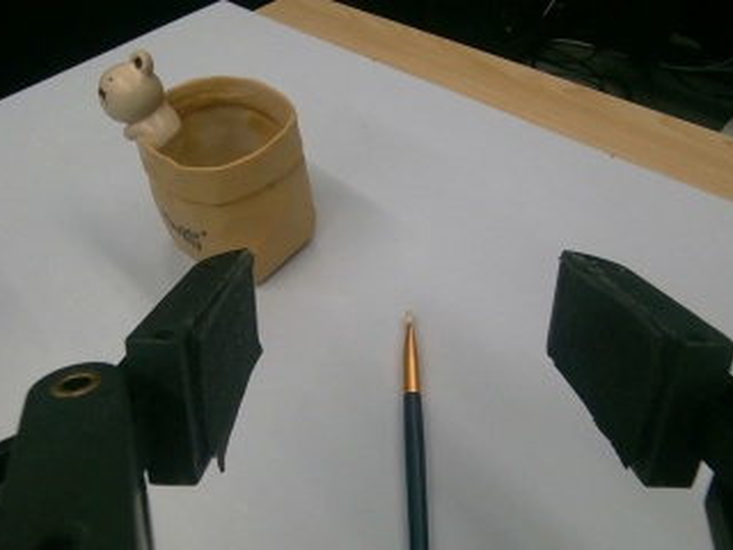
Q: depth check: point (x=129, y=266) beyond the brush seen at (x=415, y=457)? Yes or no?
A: Yes.
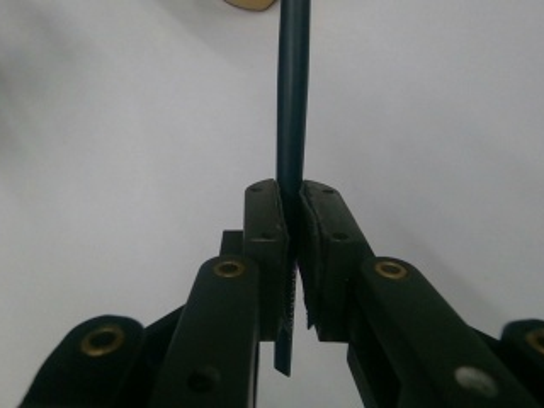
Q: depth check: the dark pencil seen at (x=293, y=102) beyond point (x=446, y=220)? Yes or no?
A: No.
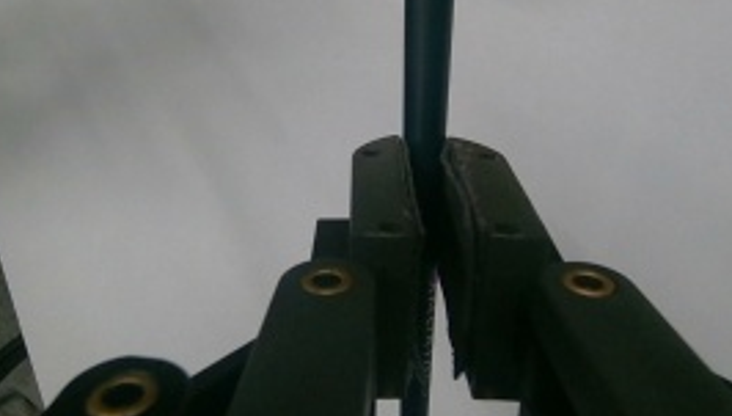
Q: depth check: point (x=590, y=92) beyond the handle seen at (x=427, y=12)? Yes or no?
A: Yes.
